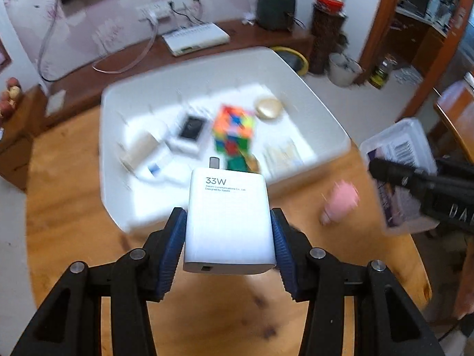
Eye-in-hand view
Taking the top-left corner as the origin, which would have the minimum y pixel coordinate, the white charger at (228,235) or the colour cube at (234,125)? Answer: the colour cube
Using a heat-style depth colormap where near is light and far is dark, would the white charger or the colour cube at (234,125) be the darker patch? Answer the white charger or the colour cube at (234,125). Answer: the colour cube
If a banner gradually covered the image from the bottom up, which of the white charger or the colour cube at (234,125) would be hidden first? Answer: the white charger
